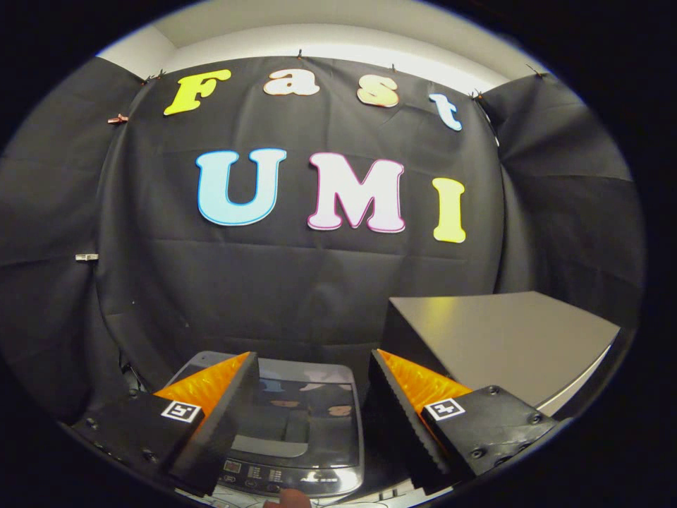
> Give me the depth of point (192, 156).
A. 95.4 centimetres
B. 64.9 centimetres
B
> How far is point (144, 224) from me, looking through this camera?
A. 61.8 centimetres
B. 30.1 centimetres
A
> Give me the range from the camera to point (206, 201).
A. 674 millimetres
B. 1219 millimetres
A
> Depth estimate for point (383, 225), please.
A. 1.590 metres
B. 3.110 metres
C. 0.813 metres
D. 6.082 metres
C
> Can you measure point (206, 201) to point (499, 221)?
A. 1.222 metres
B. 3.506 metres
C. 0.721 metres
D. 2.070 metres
A
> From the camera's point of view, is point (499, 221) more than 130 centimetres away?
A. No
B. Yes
A
